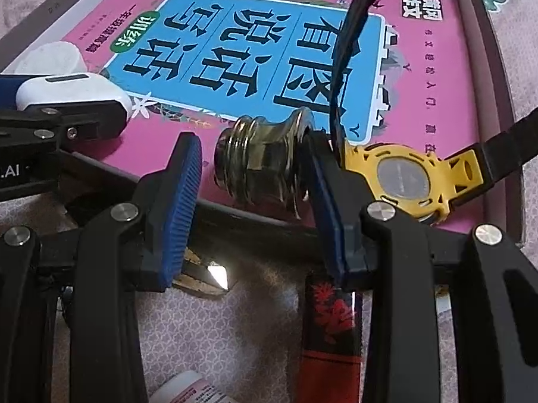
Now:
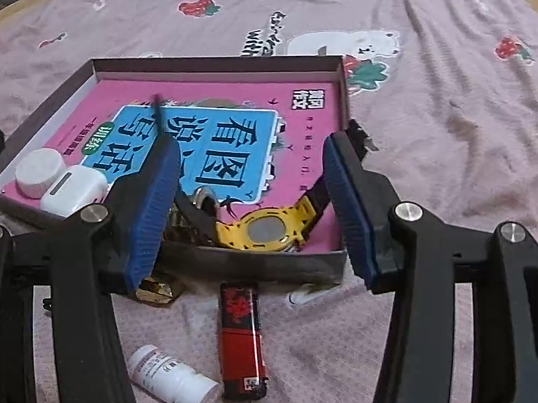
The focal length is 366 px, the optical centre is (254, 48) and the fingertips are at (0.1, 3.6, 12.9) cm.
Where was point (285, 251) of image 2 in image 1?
[423, 221]
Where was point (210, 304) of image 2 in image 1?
[284, 302]
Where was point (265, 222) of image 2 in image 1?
[403, 167]
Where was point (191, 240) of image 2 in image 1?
[277, 194]
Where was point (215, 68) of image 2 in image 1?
out of view
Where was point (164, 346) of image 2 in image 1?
[207, 364]
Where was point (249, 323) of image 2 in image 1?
[350, 344]
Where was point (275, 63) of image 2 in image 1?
out of view
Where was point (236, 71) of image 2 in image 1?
out of view
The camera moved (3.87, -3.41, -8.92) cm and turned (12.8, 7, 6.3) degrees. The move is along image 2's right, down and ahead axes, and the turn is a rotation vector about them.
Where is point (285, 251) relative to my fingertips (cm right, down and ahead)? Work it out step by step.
Match in image 1: (423, 221)
Lens distortion: too large to triangulate
Estimated depth ≈ 19.3 cm
Right of the camera ≈ 1.9 cm
Down from the camera ≈ 12.1 cm
Offset = (right, down, depth) − fingertips = (1.9, 12.1, 19.3) − (0.1, 3.6, 12.9) = (1.8, 8.5, 6.4) cm
Would the fingertips close on that exact spot? no
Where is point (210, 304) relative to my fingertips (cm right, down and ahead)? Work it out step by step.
Match in image 1: (284, 302)
Lens distortion: too large to triangulate
Estimated depth ≈ 18.5 cm
Right of the camera ≈ -2.7 cm
Down from the camera ≈ 15.9 cm
Offset = (right, down, depth) − fingertips = (-2.7, 15.9, 18.5) − (0.1, 3.6, 12.9) = (-2.8, 12.3, 5.6) cm
Would the fingertips close on that exact spot? no
